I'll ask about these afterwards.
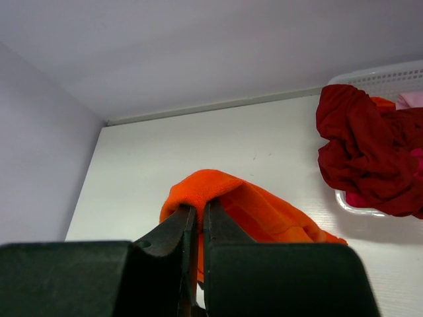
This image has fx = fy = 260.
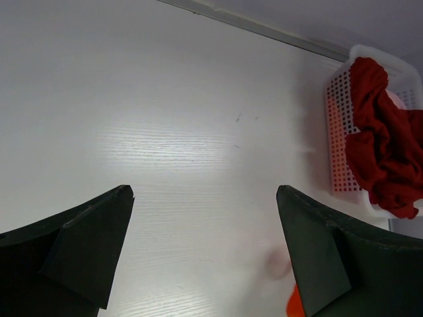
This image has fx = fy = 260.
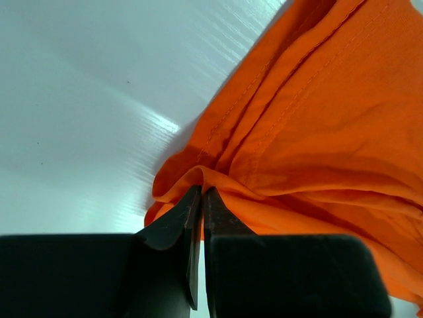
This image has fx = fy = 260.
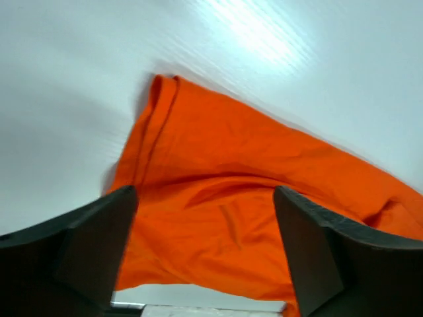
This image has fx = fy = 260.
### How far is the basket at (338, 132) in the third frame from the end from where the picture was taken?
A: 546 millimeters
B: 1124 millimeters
A

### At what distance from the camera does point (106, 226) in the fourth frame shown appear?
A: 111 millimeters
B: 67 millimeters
A

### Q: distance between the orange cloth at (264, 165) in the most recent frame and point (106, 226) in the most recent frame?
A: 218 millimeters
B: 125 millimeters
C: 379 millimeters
A

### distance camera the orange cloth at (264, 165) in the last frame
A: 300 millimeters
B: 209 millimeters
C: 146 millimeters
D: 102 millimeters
A

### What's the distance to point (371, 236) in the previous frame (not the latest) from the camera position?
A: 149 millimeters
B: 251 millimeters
B

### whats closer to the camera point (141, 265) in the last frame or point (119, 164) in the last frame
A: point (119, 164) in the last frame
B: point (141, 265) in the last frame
A

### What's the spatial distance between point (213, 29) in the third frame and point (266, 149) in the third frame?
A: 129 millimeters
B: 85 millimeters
B

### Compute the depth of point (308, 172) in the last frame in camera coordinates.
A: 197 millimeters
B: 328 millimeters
B

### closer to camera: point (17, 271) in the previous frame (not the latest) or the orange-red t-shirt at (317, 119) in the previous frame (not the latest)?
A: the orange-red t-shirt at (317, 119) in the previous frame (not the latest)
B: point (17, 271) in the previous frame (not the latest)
B

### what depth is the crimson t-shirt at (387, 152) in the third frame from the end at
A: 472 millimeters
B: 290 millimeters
A

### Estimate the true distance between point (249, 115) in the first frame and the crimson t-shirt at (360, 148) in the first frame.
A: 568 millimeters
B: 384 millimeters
B

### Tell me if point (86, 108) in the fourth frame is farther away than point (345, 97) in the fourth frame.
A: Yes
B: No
B

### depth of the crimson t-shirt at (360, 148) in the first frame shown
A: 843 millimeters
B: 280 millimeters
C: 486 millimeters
C

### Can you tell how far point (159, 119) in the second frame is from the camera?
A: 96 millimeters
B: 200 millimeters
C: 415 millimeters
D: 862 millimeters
C

